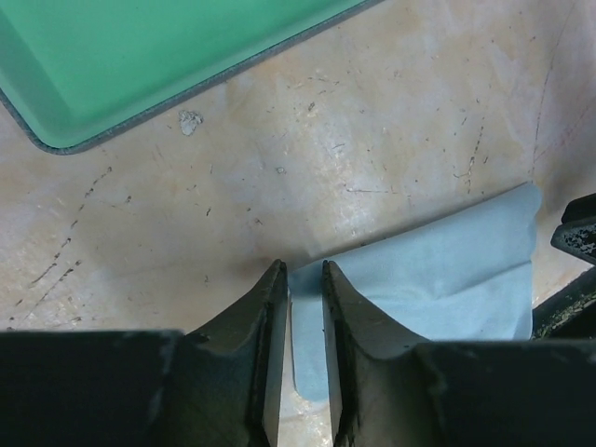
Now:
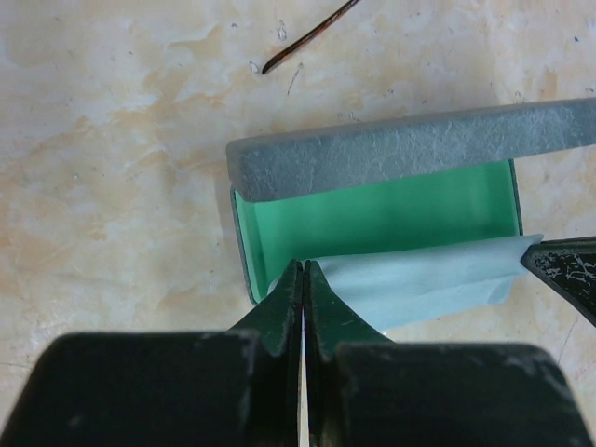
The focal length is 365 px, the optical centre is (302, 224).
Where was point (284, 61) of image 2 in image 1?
out of view
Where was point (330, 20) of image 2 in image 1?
out of view
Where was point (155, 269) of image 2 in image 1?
out of view
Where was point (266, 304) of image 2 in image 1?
on the gripper
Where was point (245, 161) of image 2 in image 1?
moved
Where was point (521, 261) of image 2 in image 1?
moved
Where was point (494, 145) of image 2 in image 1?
moved
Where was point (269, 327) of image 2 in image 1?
on the gripper
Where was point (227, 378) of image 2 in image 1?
on the gripper
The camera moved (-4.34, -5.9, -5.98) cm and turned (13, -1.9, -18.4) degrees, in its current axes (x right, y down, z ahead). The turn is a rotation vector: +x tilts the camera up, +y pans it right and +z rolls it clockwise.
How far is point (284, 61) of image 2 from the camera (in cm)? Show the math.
In image 1: out of view, so can't triangulate
Depth by eye ≈ 19.2 cm
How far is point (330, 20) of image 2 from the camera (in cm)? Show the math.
In image 1: out of view, so can't triangulate
Depth by eye ≈ 19.7 cm
